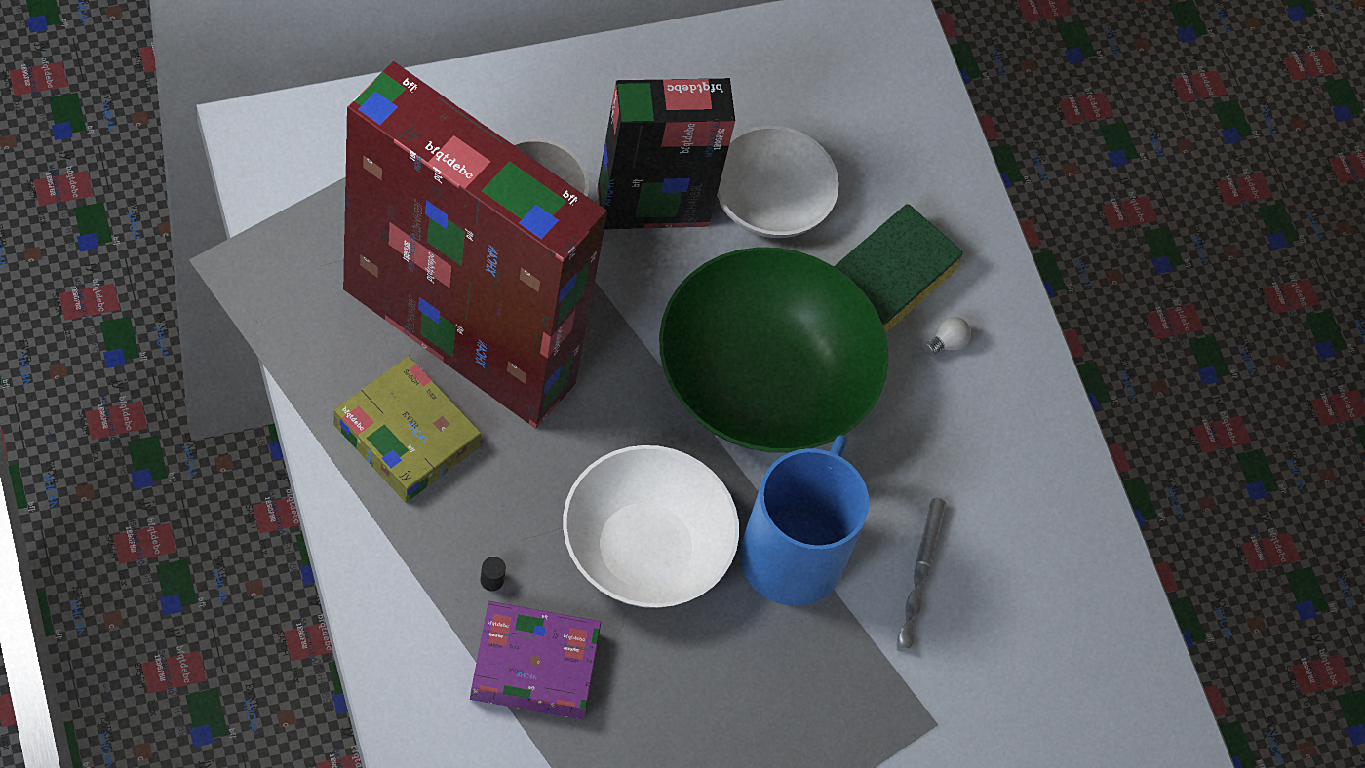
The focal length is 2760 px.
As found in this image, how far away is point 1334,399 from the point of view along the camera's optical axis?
3264 mm

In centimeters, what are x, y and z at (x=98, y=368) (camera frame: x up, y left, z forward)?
(1.7, 65.3, 309.1)

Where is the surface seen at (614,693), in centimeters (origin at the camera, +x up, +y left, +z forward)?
(-22.9, 5.0, 204.2)

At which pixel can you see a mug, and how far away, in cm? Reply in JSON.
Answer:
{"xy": [807, 515], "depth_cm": 212.3}

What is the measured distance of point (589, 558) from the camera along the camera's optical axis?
2.07 m

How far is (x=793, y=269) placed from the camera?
7.154ft

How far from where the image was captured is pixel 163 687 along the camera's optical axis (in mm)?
2930

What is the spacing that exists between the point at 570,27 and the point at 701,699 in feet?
2.49

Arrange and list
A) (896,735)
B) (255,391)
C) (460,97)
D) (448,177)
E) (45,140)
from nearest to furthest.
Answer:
(448,177), (896,735), (460,97), (255,391), (45,140)

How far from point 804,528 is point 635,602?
16.2cm

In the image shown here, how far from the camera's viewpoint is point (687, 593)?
2.06m

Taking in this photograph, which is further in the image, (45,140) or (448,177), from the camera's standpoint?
(45,140)

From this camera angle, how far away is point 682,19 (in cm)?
232.6

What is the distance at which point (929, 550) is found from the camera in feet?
6.93

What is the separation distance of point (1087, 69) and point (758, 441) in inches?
57.05

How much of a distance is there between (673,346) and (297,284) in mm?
299

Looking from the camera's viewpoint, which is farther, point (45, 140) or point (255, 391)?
point (45, 140)

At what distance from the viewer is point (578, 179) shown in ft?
7.02
